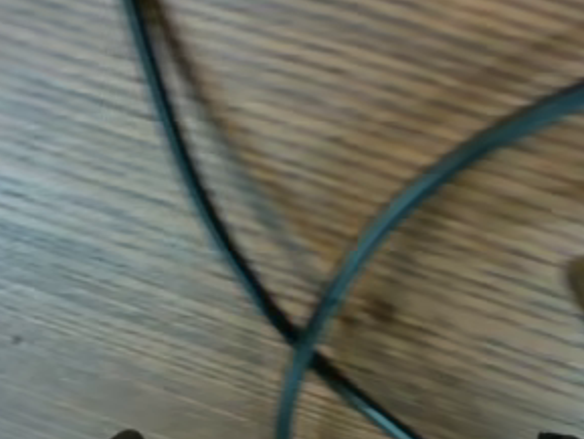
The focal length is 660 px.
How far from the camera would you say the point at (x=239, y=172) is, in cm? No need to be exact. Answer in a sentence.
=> The camera sees the point at (x=239, y=172) at a depth of 11 cm.
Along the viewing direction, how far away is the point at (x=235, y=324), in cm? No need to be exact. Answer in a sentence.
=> The camera sees the point at (x=235, y=324) at a depth of 13 cm.
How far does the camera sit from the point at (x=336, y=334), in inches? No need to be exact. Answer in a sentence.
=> The point at (x=336, y=334) lies at roughly 5 in from the camera.
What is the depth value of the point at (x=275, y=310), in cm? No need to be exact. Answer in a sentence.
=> The point at (x=275, y=310) lies at roughly 12 cm from the camera.
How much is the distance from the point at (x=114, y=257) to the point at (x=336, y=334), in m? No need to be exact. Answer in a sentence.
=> A straight line from the point at (x=114, y=257) to the point at (x=336, y=334) would be 0.05 m long.
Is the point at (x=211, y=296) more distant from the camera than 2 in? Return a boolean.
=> True
